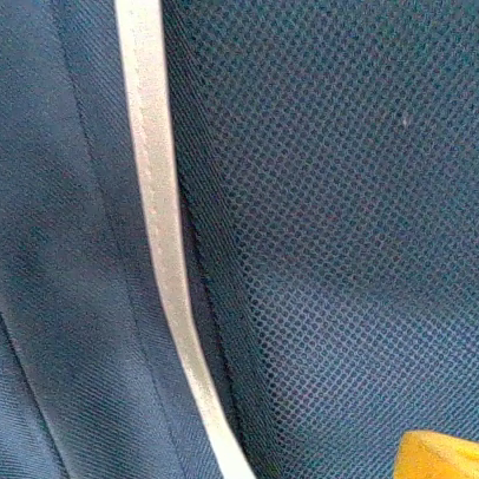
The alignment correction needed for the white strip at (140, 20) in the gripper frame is 1.0 centimeters to the left and 7.8 centimeters up.
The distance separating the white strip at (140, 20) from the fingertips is 8.6 centimeters.
